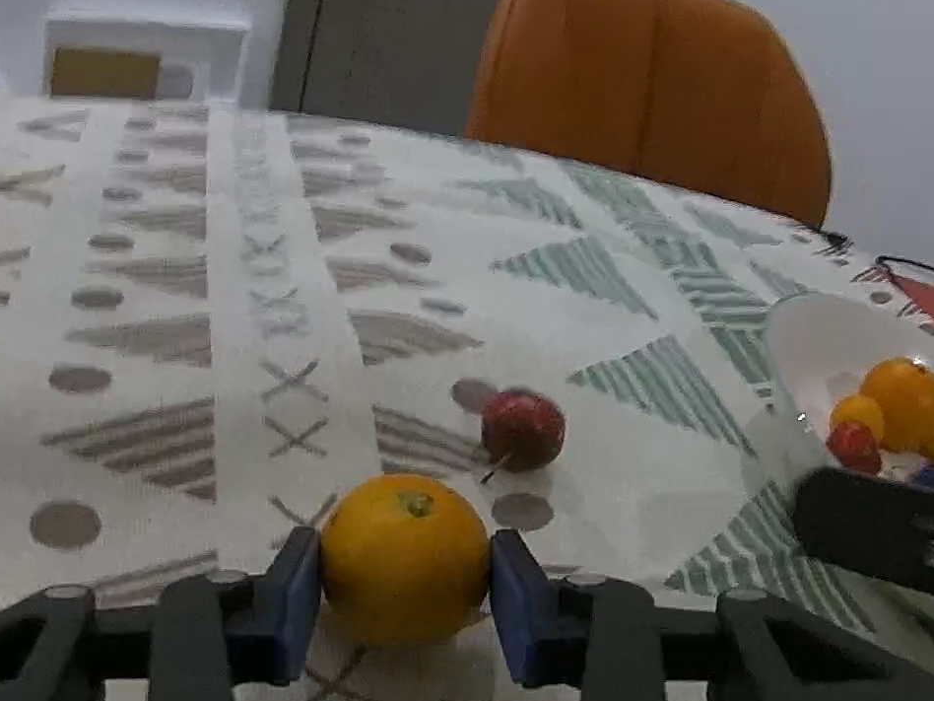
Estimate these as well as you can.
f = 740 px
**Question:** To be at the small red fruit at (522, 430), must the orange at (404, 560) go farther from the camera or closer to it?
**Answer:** farther

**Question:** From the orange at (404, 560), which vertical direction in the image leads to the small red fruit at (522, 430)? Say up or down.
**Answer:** up

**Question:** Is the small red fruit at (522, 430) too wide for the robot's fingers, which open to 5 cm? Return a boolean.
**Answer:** false

